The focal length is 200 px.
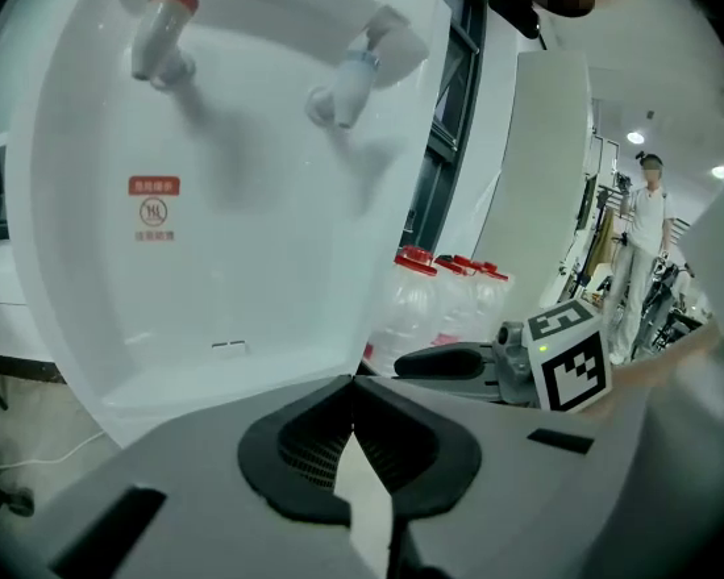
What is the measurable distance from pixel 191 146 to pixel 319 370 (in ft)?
0.720

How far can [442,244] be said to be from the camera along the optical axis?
3.862 ft

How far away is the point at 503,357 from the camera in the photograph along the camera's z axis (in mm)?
157

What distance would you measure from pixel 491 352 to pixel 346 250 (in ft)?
0.602

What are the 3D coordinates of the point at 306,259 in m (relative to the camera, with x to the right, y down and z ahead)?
(-0.049, -0.026, 0.168)

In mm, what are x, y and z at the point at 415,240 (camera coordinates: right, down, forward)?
(367, -336, 1314)

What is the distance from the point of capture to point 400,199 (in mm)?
166

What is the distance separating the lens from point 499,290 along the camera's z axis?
32.01 inches

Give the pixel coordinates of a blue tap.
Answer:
[348, 80]

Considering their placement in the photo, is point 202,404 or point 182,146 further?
point 202,404

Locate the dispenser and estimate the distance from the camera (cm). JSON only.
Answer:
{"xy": [246, 223], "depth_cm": 12.6}

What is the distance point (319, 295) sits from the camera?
19.3cm

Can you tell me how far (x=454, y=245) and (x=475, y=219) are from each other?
0.194 m

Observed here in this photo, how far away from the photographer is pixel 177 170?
0.082m

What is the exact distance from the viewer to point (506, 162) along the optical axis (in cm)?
81.5

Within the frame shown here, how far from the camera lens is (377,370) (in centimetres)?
53.5

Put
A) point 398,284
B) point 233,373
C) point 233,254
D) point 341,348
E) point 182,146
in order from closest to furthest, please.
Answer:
point 182,146 < point 233,254 < point 233,373 < point 341,348 < point 398,284

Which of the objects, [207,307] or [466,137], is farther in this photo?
[466,137]

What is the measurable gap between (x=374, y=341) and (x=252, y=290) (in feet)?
1.403

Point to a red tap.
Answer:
[159, 36]
